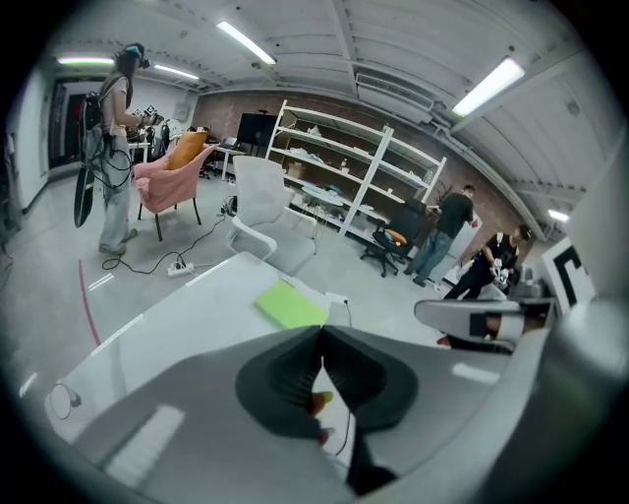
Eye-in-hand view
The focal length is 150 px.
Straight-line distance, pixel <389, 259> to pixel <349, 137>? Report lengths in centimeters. 251.8
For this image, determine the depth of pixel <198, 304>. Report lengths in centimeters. 38.8
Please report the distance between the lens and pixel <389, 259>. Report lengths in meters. 2.539
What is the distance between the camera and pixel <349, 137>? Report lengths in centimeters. 249.9
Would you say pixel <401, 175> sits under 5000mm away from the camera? yes
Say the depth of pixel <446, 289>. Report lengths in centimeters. 247.4
